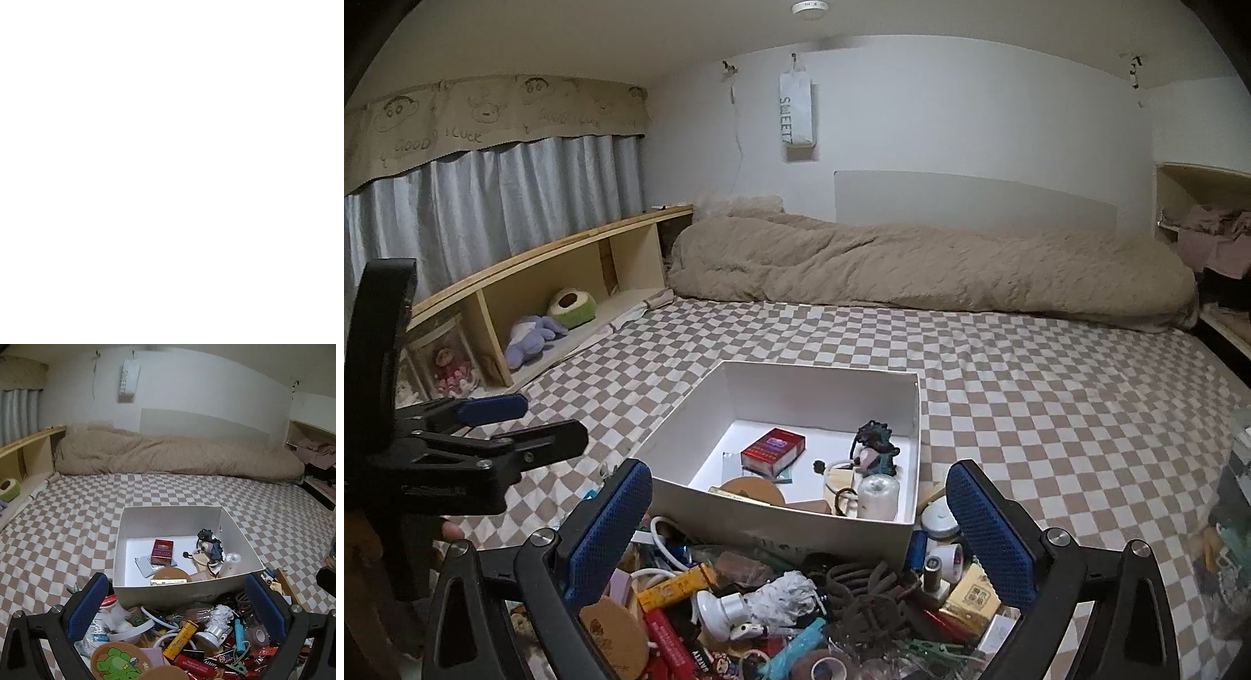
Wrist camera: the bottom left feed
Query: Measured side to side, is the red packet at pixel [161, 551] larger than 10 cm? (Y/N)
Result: N
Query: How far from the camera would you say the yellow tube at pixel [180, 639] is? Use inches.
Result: 9.1 in
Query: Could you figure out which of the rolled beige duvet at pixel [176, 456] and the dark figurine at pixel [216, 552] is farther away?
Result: the rolled beige duvet
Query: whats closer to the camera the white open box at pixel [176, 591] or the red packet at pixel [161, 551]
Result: the white open box
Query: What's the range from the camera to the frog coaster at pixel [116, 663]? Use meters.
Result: 0.174 m
